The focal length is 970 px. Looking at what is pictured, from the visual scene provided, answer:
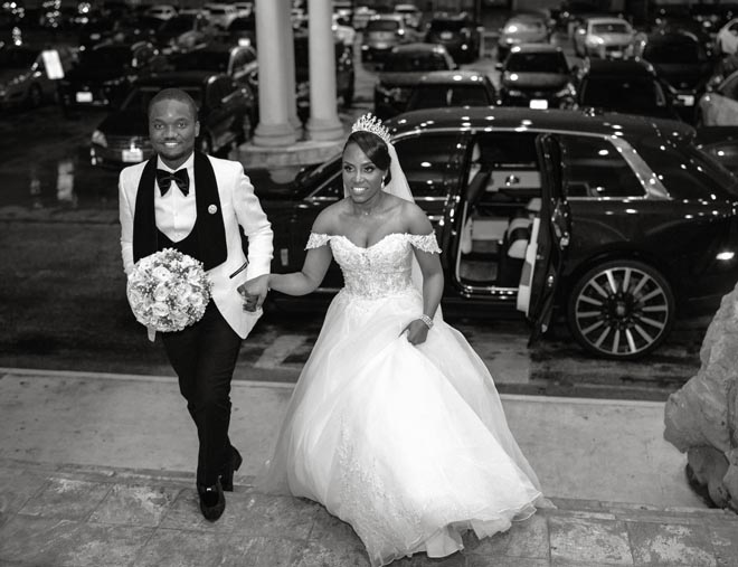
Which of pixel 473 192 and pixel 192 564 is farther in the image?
pixel 473 192

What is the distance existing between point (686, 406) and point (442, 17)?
2822cm

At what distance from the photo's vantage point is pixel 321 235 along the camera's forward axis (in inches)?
178

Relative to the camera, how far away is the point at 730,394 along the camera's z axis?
4539 millimetres

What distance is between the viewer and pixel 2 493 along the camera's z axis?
4512 mm

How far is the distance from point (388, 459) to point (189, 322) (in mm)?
1019

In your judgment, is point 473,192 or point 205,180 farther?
point 473,192

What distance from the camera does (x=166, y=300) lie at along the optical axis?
3.99m

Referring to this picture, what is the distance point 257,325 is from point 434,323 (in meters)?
3.50

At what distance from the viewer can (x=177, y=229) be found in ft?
14.0

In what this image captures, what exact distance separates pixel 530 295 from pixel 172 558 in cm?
344

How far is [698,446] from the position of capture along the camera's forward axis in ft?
16.3

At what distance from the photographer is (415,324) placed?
4.34m

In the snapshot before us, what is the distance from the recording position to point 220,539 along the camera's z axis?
13.6 ft

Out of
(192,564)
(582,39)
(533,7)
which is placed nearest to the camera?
(192,564)

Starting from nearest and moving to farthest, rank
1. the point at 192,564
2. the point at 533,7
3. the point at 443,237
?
the point at 192,564 → the point at 443,237 → the point at 533,7

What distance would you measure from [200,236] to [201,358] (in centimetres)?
55

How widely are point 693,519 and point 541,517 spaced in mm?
663

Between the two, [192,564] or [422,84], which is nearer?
[192,564]

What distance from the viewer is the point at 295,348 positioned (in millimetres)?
7375

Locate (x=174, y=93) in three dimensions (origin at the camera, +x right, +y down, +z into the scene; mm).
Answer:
(-828, -812, 4133)

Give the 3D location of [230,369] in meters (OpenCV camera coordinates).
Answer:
(-0.62, 0.38, 4.32)

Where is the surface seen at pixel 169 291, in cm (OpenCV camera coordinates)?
(-82, 3, 399)
